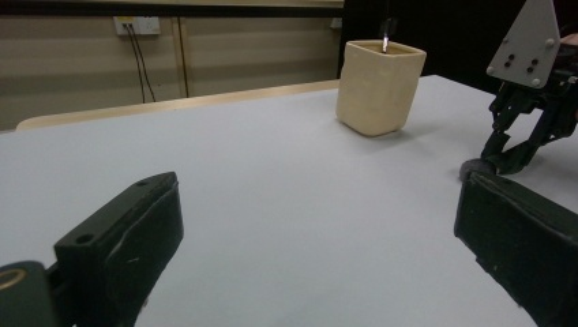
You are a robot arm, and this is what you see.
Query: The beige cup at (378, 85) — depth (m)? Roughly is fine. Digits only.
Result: 0.35
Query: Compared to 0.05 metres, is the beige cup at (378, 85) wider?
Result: Yes
